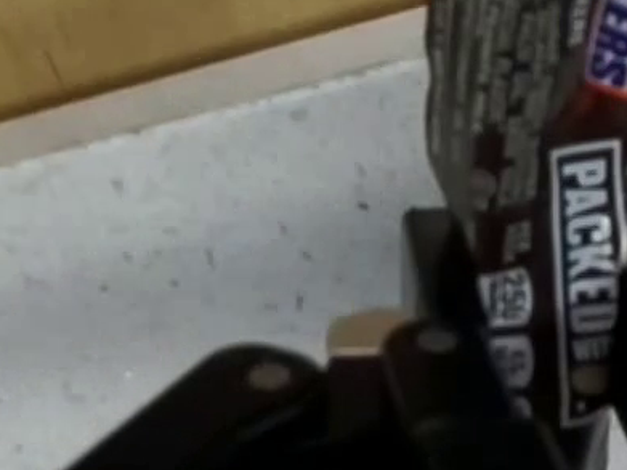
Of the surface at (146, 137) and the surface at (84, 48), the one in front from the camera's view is the surface at (146, 137).
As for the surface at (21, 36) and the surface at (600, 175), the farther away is the surface at (21, 36).
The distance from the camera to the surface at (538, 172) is 13 cm.
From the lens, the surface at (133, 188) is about 23 cm away.
